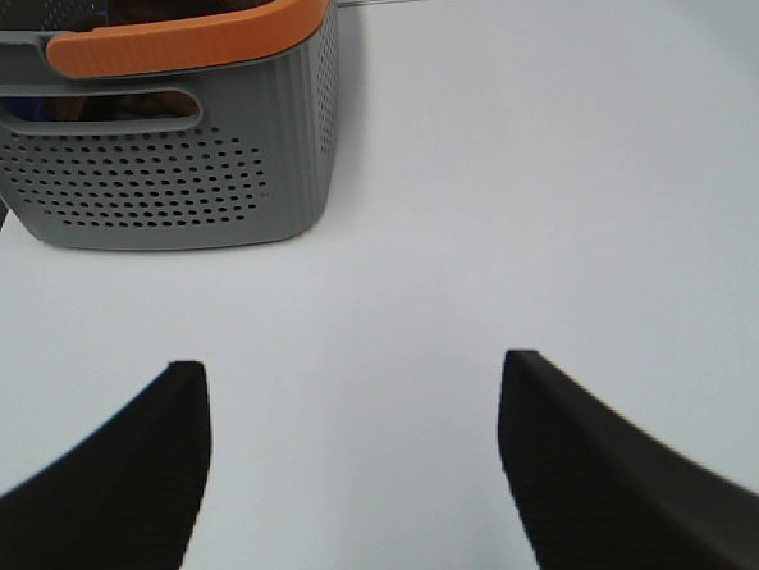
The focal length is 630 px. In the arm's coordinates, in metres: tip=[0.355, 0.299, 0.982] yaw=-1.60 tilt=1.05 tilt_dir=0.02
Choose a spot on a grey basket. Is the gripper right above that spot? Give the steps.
Grey basket: at (172, 173)
Where the gripper would land: below the picture
Gap right in the picture ≈ -0.122 m
Gap up in the picture ≈ 0.238 m
Picture right, in the arm's axes = (cos(yaw), sin(yaw)) = (cos(-1.60), sin(-1.60)) = (-0.029, -1.000)
Picture up, in the arm's axes = (-sin(yaw), cos(yaw)) = (1.000, -0.029)
Move = gap right × picture right + gap up × picture up = -0.122 × (-0.029, -1.000) + 0.238 × (1.000, -0.029) = (0.242, 0.115) m
Target = tip + move = (0.355, 0.299) + (0.242, 0.115) = (0.597, 0.414) m
Length of the move = √(0.242² + 0.115²) = 0.268 m
Lined up (within 0.02 m)? 0.268 ≥ 0.02, so no
